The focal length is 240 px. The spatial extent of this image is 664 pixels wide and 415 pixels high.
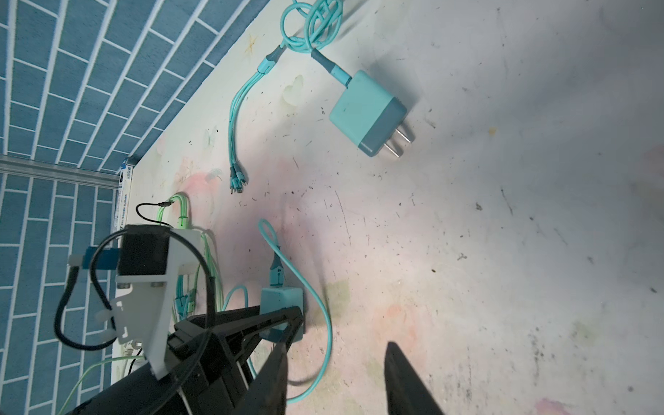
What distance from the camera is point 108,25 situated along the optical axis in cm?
37.2

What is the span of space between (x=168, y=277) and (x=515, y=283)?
211 millimetres

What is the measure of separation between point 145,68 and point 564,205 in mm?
603

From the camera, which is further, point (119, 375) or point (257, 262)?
point (119, 375)

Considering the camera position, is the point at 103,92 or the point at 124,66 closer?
the point at 124,66

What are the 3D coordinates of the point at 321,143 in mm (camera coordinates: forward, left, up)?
(252, 10, 60)

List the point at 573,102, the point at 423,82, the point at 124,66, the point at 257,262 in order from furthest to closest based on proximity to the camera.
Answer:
the point at 124,66
the point at 257,262
the point at 423,82
the point at 573,102

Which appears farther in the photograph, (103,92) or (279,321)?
(103,92)

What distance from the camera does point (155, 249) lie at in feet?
0.491

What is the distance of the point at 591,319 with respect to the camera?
0.404 feet

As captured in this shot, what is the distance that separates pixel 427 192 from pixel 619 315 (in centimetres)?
11.1

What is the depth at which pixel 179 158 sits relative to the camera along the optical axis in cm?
47.5

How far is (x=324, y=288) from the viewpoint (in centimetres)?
22.7

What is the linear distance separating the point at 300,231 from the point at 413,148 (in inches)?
5.23

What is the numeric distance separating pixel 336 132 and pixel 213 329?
0.184 m

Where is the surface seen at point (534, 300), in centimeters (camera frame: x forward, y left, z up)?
(13.7, -11.4, -4.9)

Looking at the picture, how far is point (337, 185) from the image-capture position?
0.762 ft

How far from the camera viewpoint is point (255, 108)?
0.333m

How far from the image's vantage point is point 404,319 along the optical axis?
180 mm

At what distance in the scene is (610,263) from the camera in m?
0.122

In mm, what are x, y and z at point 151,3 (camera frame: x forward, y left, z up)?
(356, 255, 269)

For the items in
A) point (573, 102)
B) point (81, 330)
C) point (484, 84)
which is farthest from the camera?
point (81, 330)

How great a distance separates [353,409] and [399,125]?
218 mm
